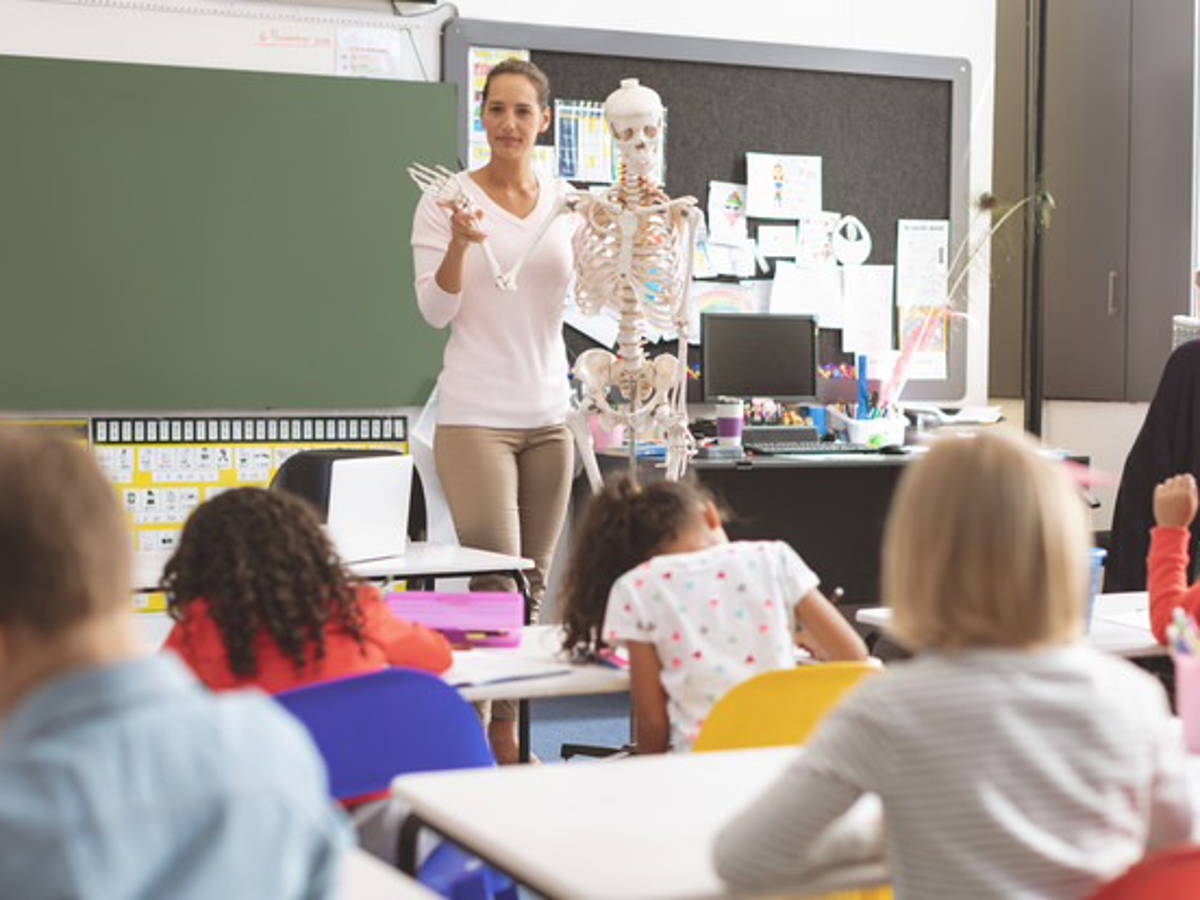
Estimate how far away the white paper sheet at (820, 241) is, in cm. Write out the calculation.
Edges: (818, 213), (818, 264)
True span ≈ 18.3 cm
Apparent span = 264 - 213 = 51 px
Focal length ≈ 1630 px
Depth = focal length · true span / apparent span = 1630 · 18.3 / 51 = 584.9 cm
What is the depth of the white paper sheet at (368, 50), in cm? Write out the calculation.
Edges: (335, 53), (401, 53)
True span ≈ 21.2 cm
Apparent span = 401 - 335 = 66 px
Depth = focal length · true span / apparent span = 1630 · 21.2 / 66 = 523.6 cm
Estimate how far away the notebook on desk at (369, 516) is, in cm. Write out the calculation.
Edges: (369, 456), (369, 562)
True span ≈ 23.1 cm
Apparent span = 562 - 456 = 106 px
Depth = focal length · true span / apparent span = 1630 · 23.1 / 106 = 355.2 cm
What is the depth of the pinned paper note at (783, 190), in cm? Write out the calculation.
Edges: (746, 186), (822, 186)
True span ≈ 27.5 cm
Apparent span = 822 - 746 = 76 px
Depth = focal length · true span / apparent span = 1630 · 27.5 / 76 = 589.8 cm
